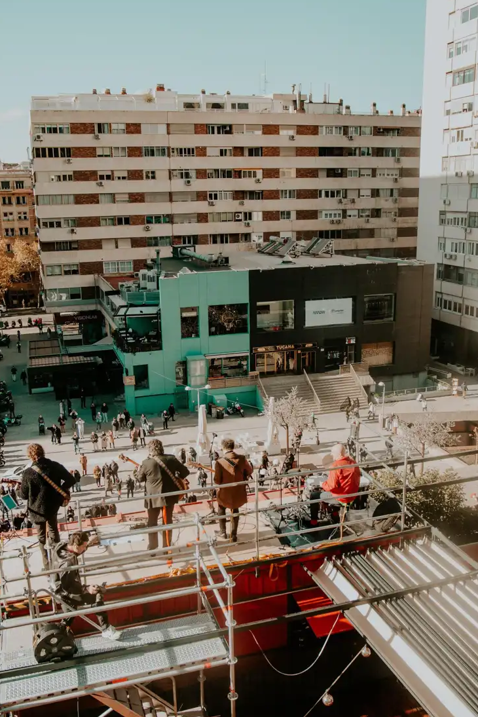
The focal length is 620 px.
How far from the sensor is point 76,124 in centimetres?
4192

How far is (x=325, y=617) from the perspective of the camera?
936 centimetres

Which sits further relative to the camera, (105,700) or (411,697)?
(411,697)

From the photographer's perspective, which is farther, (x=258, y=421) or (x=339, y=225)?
(x=339, y=225)

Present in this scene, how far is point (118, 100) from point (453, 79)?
22596 mm

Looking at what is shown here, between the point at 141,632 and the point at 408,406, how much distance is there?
27.4 metres

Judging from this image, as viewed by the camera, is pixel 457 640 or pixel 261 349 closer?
pixel 457 640

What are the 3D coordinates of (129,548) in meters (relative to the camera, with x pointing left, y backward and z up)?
(1.68, -9.50, -2.91)

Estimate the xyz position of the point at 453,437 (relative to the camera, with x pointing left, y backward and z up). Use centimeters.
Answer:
(-940, -2734, -345)

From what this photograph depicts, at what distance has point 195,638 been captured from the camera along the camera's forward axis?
570cm

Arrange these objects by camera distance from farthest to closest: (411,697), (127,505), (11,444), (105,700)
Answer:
(11,444)
(127,505)
(411,697)
(105,700)

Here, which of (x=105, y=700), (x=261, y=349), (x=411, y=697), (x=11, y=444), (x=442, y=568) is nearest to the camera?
(x=105, y=700)

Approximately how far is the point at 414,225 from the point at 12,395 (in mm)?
34385

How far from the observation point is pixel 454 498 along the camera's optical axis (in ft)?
46.4

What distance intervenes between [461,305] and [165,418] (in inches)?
840

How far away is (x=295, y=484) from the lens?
655 inches

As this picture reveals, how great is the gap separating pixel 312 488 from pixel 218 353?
72.2ft

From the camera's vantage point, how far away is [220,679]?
9.78 m

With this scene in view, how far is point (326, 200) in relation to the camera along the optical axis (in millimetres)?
48616

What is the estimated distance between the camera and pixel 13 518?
18.8 m

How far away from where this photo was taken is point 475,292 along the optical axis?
38.5 meters

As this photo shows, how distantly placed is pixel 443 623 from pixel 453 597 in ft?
1.55

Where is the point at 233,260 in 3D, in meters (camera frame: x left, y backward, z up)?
(0.34, -38.49, 6.07)
